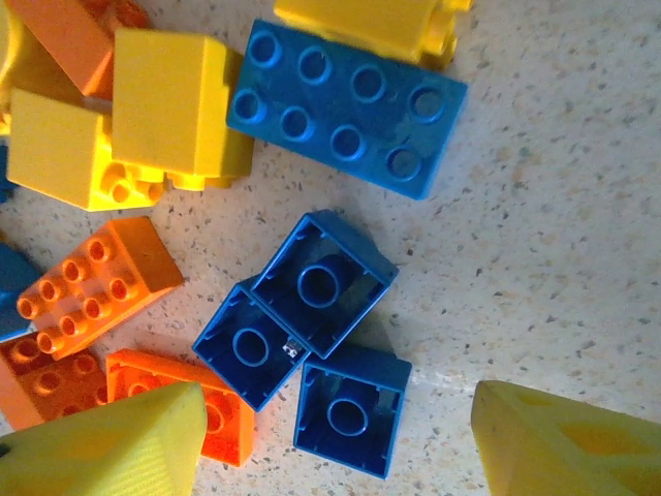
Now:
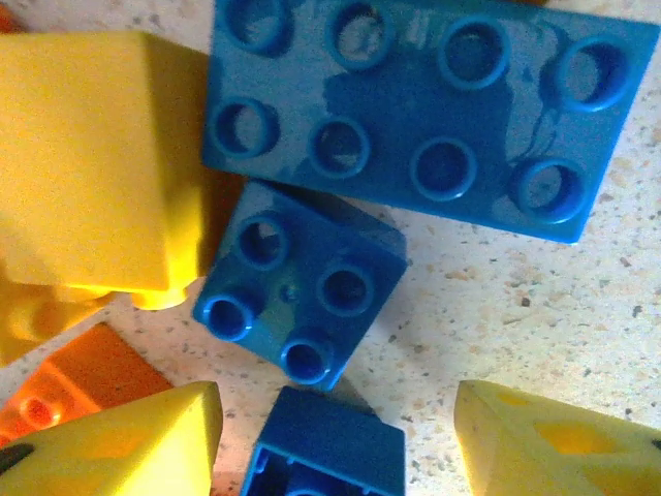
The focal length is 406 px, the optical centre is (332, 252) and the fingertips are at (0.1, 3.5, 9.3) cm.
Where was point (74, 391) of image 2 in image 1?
[121, 246]
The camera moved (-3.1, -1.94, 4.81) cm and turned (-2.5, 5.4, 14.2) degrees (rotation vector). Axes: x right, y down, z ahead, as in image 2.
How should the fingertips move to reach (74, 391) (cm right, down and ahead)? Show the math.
In image 1: (121, 246)
Lens distortion: small
With the camera's turn undone = (121, 246) rotated by (2.5, -5.4, -14.2) degrees = (74, 287)
Disparity in y = 287 - 391 = -104 px
Pixels from centre = 287 - 252 = 35 px
Depth = (focal length * move down - pixels from centre * move ahead) / disparity = (406 * (-1.94) - 35 * 4.81) / (-104) = (-787.64 - 168.35) / (-104) = -955.99 / (-104) = 9.2 cm
Right of the camera = (x - centre x) * depth / focal length = (74 - 332) * 9.2 / 406 = -5.8 cm
Down from the camera = (y - centre y) * depth / focal length = (391 - 252) * 9.2 / 406 = 3.1 cm
Offset = (right, down, depth) - fingertips = (-5.8, 3.1, 9.2) - (0.1, 3.5, 9.3) = (-5.9, -0.4, -0.1) cm
Would the fingertips close on that exact spot? no
